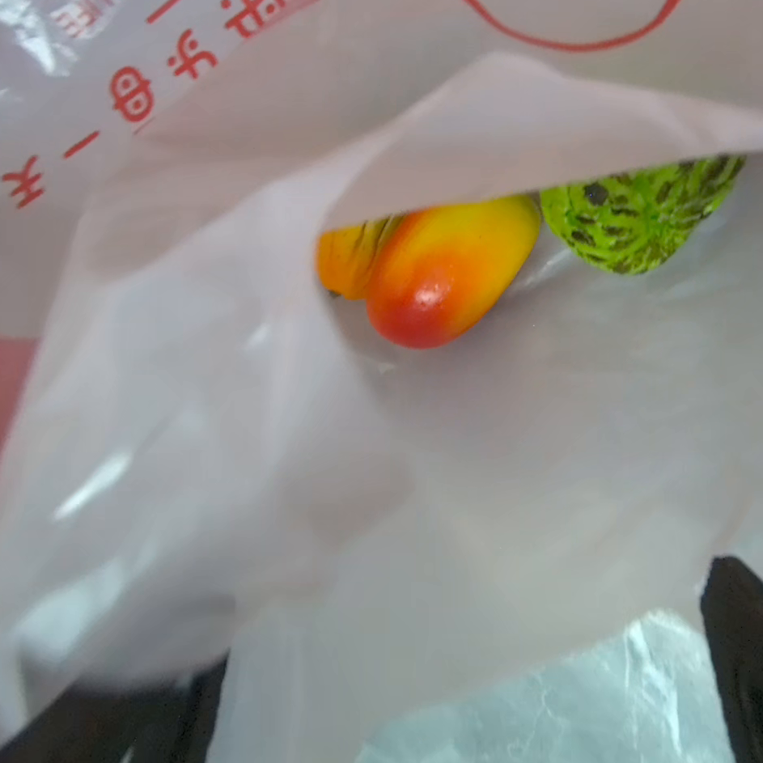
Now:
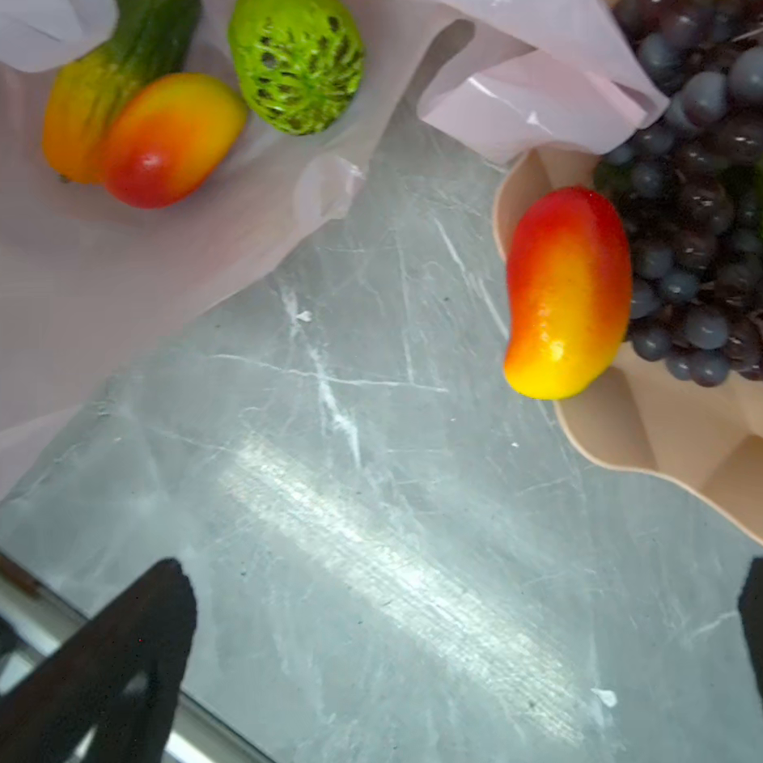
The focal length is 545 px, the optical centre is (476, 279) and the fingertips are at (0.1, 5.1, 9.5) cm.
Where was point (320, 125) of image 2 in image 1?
[656, 263]
